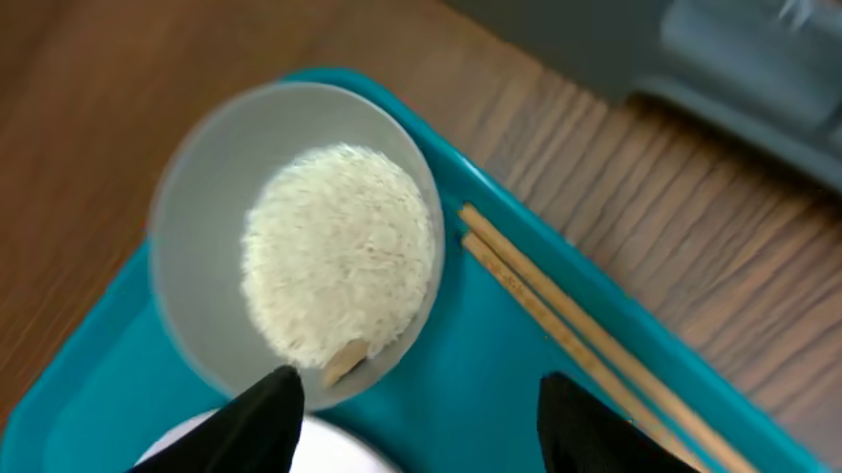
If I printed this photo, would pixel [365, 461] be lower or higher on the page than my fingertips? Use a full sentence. Pixel [365, 461] is lower in the photo.
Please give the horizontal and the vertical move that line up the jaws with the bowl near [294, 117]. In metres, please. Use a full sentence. The gripper is lined up with the bowl near [294, 117] once it moves 0.048 meters to the left and 0.042 meters up.
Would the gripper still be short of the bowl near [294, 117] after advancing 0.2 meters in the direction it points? no
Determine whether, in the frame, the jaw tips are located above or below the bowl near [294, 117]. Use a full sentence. In the frame, the jaw tips are below the bowl near [294, 117].
